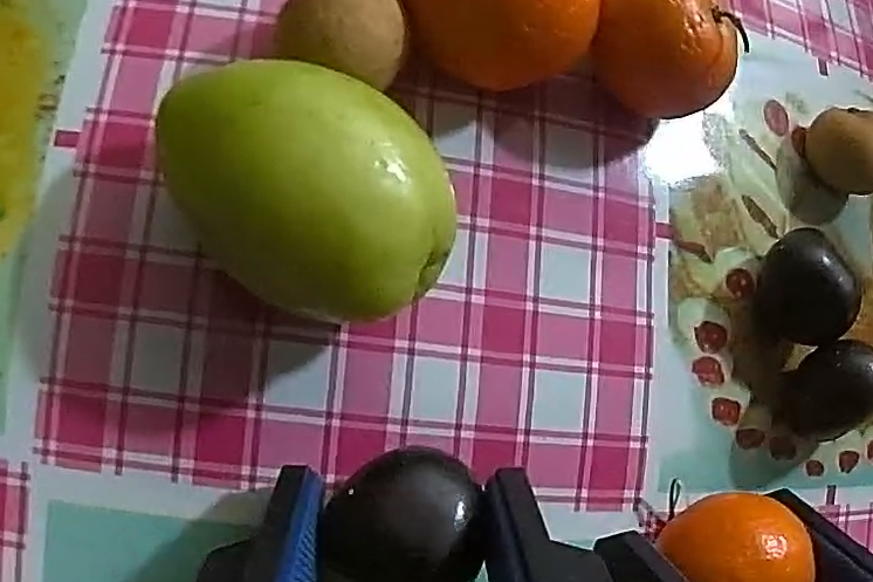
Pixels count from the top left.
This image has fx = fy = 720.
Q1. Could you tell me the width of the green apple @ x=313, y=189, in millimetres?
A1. 39

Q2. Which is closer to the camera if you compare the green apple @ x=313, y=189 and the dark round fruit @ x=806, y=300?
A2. green apple

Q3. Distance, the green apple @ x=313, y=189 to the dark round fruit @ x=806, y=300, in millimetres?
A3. 113

